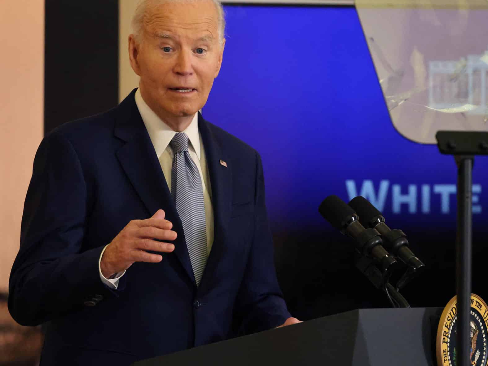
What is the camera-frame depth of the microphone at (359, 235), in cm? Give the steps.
Edge pixels: (326, 197), (387, 268)
True size across the line of sight ≈ 15.5 cm
Size in the image = √((387 − 326)² + (268 − 197)²) = 94 px
Focal length ≈ 3440 px
Distance = focal length × true size / size in the image = 3440 × 15.5 / 94 = 567.2 cm
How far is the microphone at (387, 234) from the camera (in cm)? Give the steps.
Edge pixels: (358, 195), (408, 282)
True size across the line of sight ≈ 16.4 cm
Size in the image = √((408 − 358)² + (282 − 195)²) = 100 px
Distance = focal length × true size / size in the image = 3440 × 16.4 / 100 = 564.2 cm
